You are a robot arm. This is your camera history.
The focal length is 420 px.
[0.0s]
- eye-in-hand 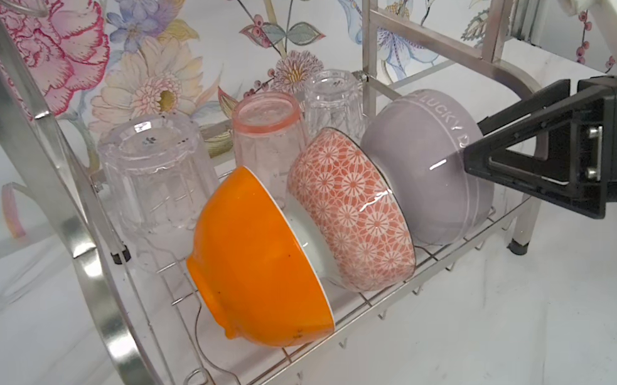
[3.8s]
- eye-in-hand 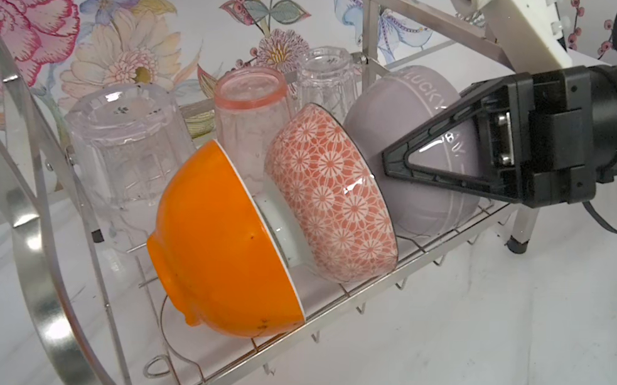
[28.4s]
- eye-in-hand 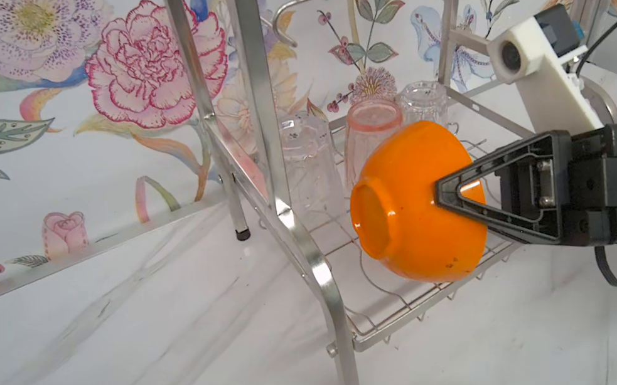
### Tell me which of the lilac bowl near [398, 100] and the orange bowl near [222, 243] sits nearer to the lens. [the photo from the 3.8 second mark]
orange bowl

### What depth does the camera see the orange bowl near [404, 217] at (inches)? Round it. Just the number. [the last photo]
11

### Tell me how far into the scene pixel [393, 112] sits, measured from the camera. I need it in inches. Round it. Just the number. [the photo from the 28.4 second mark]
16

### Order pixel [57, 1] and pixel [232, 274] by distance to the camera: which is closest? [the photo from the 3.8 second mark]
pixel [232, 274]

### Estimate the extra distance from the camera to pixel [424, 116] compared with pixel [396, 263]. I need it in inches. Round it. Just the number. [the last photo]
6

